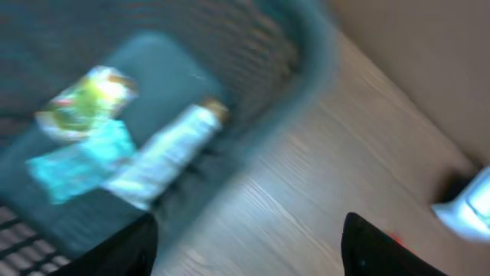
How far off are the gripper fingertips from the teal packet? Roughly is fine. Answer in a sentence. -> It measures 37 cm.
